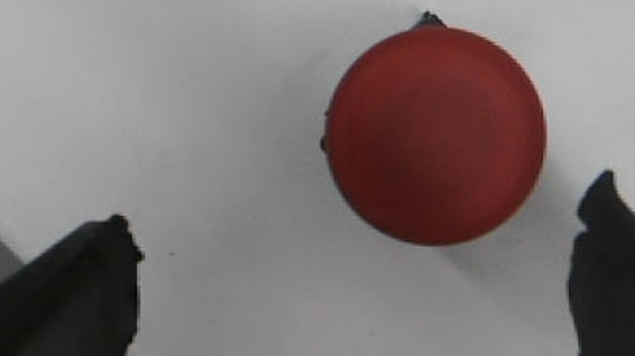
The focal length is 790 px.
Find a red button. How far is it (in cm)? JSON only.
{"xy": [435, 121], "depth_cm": 13.4}
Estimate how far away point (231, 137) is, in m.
0.211
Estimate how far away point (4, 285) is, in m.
0.099
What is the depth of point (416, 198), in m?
0.134
